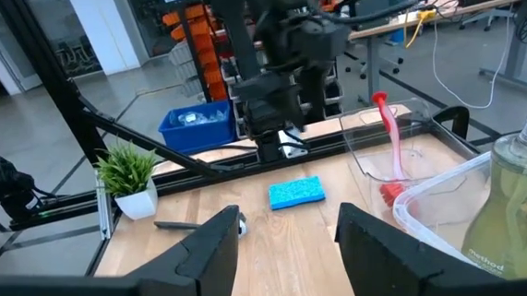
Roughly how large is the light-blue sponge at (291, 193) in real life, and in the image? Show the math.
True span ≈ 10.1 cm
Opposite edges: (270, 198), (321, 187)
Span in pixels = sqrt((321 - 270)^2 + (198 - 187)^2) = 52 px
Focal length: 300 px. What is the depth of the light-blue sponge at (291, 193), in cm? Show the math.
Depth = focal length * true span / span in pixels = 300 * 10.1 / 52 = 58.3 cm
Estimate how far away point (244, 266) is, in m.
0.471
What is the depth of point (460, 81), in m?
2.859
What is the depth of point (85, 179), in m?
2.713
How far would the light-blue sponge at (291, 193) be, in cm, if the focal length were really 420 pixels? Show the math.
Depth = focal length * true span / span in pixels = 420 * 10.1 / 52 = 81.6 cm
